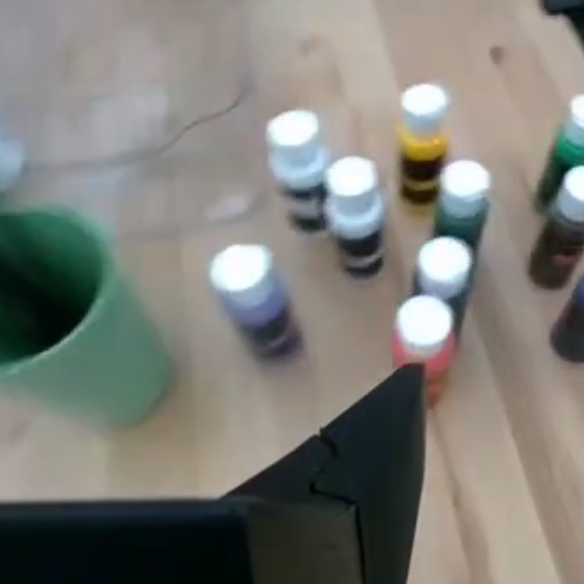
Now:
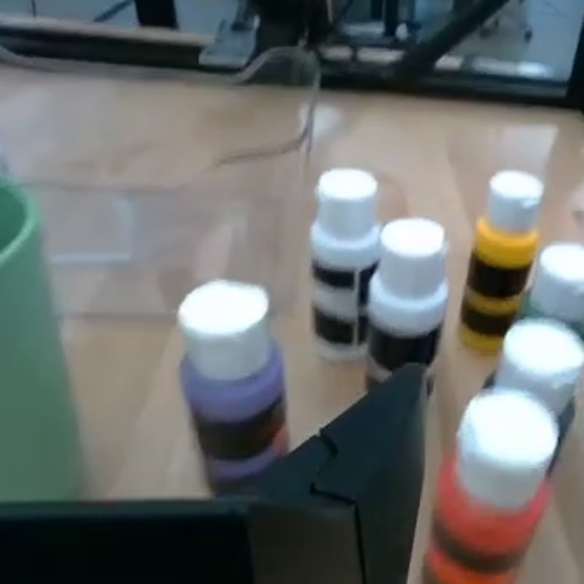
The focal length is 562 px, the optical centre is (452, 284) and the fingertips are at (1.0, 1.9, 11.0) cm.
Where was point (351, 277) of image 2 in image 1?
[309, 192]
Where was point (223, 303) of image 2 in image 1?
[239, 266]
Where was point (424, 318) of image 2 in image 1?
[367, 227]
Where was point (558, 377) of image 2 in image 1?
[454, 279]
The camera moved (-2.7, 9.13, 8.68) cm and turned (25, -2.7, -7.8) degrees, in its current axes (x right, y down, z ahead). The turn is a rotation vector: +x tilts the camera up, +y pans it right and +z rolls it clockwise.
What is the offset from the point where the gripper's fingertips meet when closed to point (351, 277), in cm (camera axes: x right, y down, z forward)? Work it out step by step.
In image 1: (309, 192)
Lens distortion: small
Corrected for the turn = (309, 192) rotated by (-25, 2.7, 7.8) degrees = (332, 424)
Parallax in y = 424 - 277 = 147 px
Pixels from centre = 424 - 284 = 140 px
Depth = (focal length * move down - pixels from centre * move ahead) / parallax = (562 * 9.13 - 140 * 8.68) / 147 = (5131.06 - 1215.2) / 147 = 3915.86 / 147 = 26.6 cm
Right of the camera = (x - centre x) * depth / focal length = (351 - 452) * 26.6 / 562 = -4.8 cm
Down from the camera = (y - centre y) * depth / focal length = (277 - 284) * 26.6 / 562 = -0.3 cm
Offset = (right, down, depth) - fingertips = (-4.8, -0.3, 26.6) - (1.0, 1.9, 11.0) = (-5.8, -2.2, 15.6) cm
Between the fingers? no
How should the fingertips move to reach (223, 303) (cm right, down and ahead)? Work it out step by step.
In image 1: (239, 266)
Lens distortion: small
Corrected for the turn = (239, 266) rotated by (-25, 2.7, 7.8) degrees = (242, 491)
Parallax in y = 491 - 303 = 188 px
Pixels from centre = 491 - 284 = 207 px
Depth = (focal length * move down - pixels from centre * move ahead) / parallax = (562 * 9.13 - 207 * 8.68) / 188 = (5131.06 - 1796.76) / 188 = 3334.3 / 188 = 17.7 cm
Right of the camera = (x - centre x) * depth / focal length = (223 - 452) * 17.7 / 562 = -7.2 cm
Down from the camera = (y - centre y) * depth / focal length = (303 - 284) * 17.7 / 562 = 0.6 cm
Offset = (right, down, depth) - fingertips = (-7.2, 0.6, 17.7) - (1.0, 1.9, 11.0) = (-8.2, -1.3, 6.7) cm
Between the fingers? no
